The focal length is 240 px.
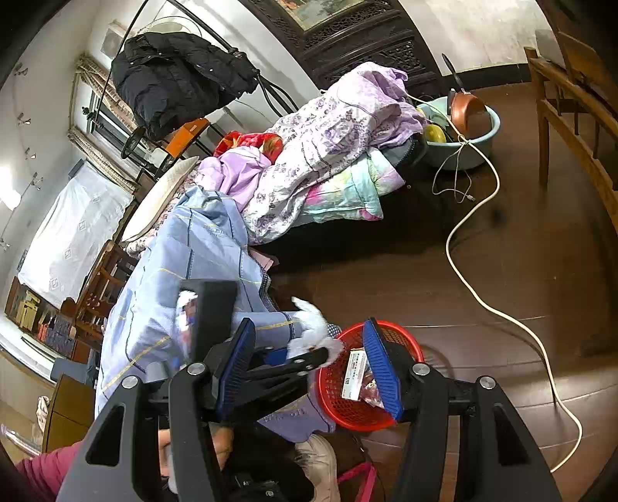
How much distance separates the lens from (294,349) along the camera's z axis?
0.264 m

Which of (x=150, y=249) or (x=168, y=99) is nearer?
(x=150, y=249)

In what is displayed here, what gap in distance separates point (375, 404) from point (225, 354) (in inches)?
18.15

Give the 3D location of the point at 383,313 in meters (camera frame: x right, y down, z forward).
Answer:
(0.200, 0.137, 0.621)

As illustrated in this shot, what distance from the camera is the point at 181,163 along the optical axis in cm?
135.0

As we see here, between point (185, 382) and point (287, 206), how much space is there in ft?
1.847

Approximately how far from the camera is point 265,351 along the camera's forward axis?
240mm

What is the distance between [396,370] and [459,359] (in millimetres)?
501

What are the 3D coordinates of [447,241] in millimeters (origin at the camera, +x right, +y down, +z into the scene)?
(373, -60, 571)

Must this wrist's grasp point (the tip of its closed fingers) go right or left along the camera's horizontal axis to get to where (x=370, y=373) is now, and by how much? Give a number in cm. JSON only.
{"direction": "right", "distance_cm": 11.9}

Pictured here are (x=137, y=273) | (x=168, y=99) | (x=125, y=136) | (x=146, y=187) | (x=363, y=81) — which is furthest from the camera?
(x=146, y=187)

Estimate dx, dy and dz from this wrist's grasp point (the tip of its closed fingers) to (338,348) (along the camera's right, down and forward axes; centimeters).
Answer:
(3.2, 6.6, 14.3)

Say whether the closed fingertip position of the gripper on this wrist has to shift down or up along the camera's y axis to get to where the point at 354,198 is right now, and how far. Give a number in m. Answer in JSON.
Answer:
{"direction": "up", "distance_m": 0.180}

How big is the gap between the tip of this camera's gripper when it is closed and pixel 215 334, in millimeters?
65

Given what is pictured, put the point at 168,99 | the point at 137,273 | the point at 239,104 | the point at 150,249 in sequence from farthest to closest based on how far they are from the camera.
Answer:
the point at 239,104, the point at 168,99, the point at 150,249, the point at 137,273

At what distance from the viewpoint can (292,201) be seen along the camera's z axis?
0.584 m

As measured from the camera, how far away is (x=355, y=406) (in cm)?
43.0

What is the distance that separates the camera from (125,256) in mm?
1572

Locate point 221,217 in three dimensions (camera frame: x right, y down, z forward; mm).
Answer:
(-266, -137, 671)

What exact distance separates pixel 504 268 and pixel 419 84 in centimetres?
88.7

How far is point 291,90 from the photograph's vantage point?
120.9cm

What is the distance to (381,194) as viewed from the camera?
1.579ft

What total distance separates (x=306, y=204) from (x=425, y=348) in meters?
0.458

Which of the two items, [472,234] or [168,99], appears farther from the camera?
[168,99]

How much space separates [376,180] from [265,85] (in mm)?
1028

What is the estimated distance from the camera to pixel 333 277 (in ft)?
2.621

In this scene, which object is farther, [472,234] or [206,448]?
[472,234]
